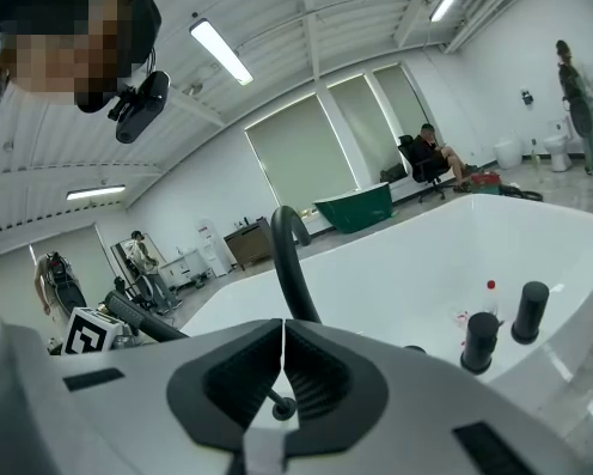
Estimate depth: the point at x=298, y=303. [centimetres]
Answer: 18 centimetres.
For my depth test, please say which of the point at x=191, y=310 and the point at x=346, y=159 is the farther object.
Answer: The point at x=346, y=159.
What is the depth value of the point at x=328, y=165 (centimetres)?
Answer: 316 centimetres.
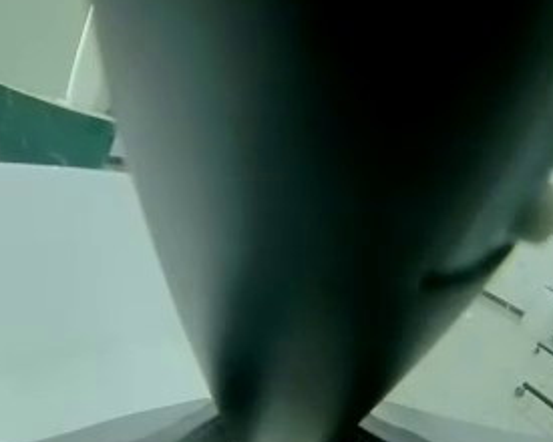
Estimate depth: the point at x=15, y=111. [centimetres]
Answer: 171 centimetres.
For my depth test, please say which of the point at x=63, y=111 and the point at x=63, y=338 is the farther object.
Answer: The point at x=63, y=111.
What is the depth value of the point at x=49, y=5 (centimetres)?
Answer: 199 centimetres.
